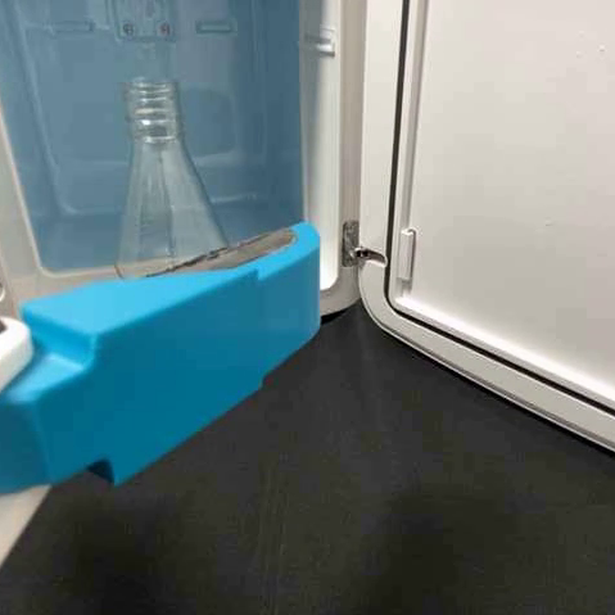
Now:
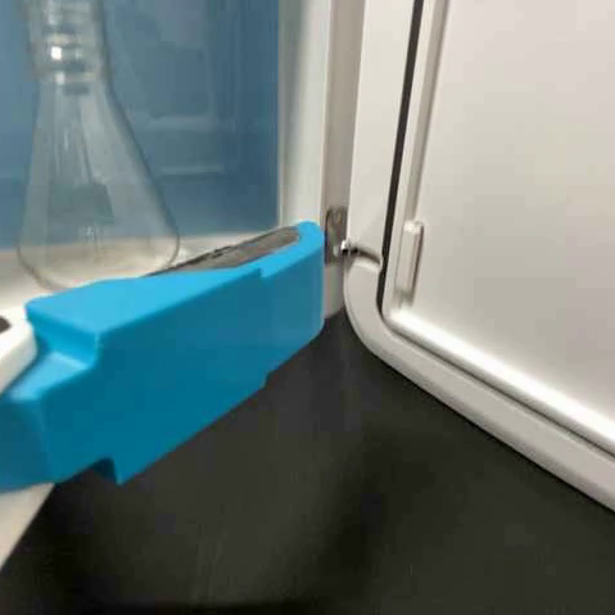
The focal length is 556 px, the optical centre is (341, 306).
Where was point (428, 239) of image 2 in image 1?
[420, 239]
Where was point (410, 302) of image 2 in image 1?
[409, 289]
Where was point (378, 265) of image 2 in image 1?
[384, 262]
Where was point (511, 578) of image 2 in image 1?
[483, 466]
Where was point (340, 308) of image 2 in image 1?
[357, 299]
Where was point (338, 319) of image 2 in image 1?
[356, 308]
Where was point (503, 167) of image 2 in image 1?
[466, 185]
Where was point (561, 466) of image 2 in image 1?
[524, 398]
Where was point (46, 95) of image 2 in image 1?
[138, 152]
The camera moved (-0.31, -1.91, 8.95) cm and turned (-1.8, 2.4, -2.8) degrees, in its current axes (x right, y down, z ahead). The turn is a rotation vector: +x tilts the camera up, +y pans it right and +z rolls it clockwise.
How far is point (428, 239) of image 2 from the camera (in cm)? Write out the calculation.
Match in image 1: (420, 239)
Lens distortion: small
Without the rotation = (420, 239) rotated by (1.8, -2.4, 2.8) degrees = (400, 225)
Shift in x = 400 - 428 = -28 px
Pixels from centre = 400 - 341 = 59 px
Depth = (focal length * move right - pixels from centre * move ahead) / shift = (556 * (-0.31) - 59 * 8.95) / (-28) = (-172.36 - 528.05) / (-28) = -700.41 / (-28) = 25.0 cm
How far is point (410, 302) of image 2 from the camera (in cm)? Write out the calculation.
Match in image 1: (409, 289)
Lens distortion: small
Without the rotation = (409, 289) rotated by (1.8, -2.4, 2.8) degrees = (387, 274)
Shift in y = 274 - 302 = -28 px
Pixels from centre = 274 - 306 = -32 px
Depth = (focal length * move down - pixels from centre * move ahead) / shift = (556 * (-1.91) - (-32) * 8.95) / (-28) = (-1061.96 - (-286.4)) / (-28) = -775.56 / (-28) = 27.7 cm
